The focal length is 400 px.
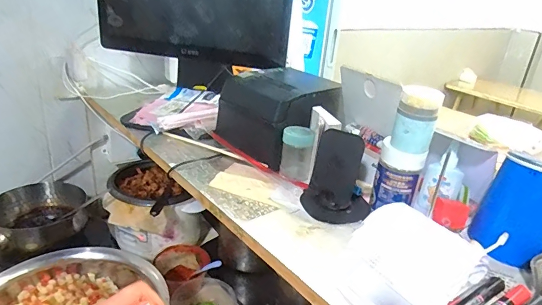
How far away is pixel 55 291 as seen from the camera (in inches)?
25.46

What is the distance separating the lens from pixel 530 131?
2253 mm

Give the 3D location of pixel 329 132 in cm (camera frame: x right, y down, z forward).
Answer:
(7.7, -2.6, 52.0)

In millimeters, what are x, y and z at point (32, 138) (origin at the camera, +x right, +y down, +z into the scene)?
(-545, -33, 906)

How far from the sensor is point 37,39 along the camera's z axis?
99.0cm

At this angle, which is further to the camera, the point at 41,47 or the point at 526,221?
the point at 41,47

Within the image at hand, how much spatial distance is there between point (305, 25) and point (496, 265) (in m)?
1.037

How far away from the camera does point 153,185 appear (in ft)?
2.758

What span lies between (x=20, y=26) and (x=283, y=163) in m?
0.728

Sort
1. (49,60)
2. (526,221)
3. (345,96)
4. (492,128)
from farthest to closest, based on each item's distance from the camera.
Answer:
(492,128)
(49,60)
(345,96)
(526,221)

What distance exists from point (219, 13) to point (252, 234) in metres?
0.457

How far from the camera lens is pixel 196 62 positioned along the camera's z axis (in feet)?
2.656

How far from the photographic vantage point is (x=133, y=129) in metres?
0.705

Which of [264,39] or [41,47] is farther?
[41,47]

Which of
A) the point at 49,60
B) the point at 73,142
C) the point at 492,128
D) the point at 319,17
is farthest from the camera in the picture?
the point at 492,128

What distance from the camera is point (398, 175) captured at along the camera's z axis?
0.490 m

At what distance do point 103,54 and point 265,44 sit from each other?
1.236 feet

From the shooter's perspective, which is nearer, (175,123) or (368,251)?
(368,251)

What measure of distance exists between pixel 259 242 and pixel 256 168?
177 millimetres

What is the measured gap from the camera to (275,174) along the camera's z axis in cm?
59.9

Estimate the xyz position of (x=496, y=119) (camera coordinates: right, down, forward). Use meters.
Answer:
(1.381, -0.202, 2.425)

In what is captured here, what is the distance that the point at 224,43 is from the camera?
76.6cm

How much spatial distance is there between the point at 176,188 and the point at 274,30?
385 millimetres
